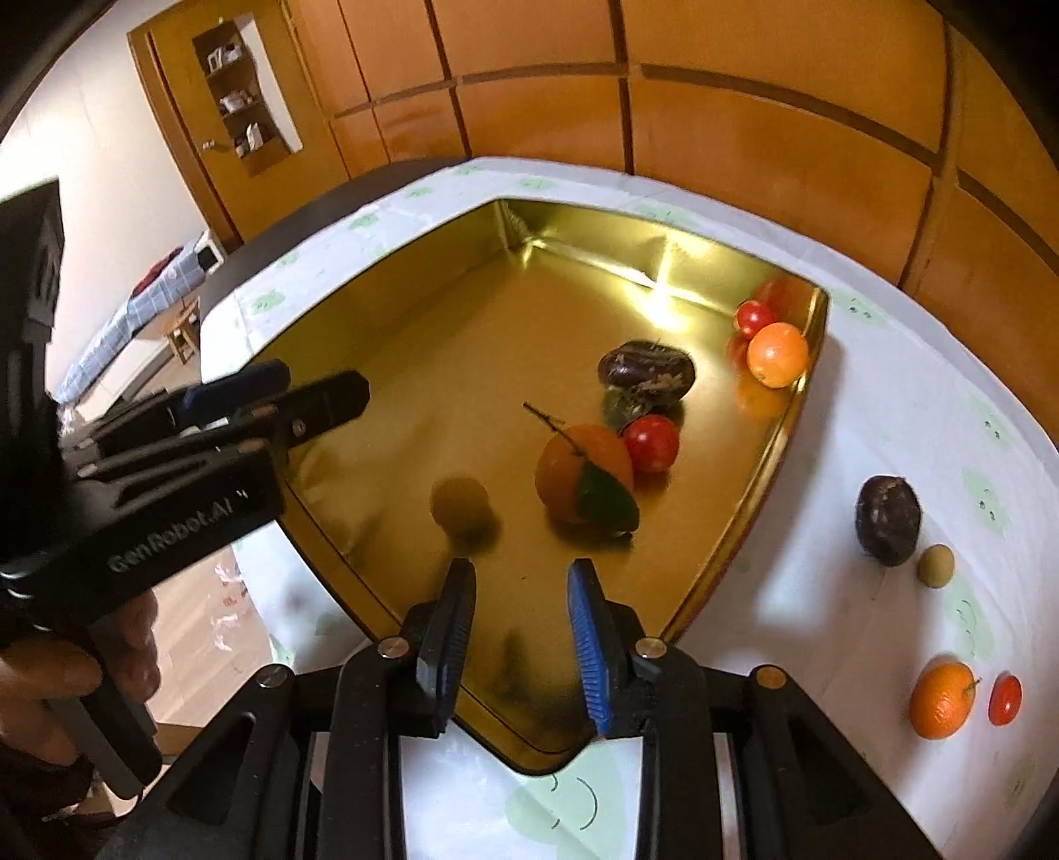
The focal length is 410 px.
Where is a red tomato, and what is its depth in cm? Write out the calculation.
Pixel: (652, 437)
Endpoints: (644, 415), (663, 471)
Apparent size = √((663 − 644)² + (471 − 415)²) = 59 px
True size ≈ 2.6 cm
Distance = focal length × true size / apparent size = 410 × 2.6 / 59 = 18.1 cm
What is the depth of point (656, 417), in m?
0.175
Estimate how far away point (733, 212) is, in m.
0.339
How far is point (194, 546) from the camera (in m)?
0.069
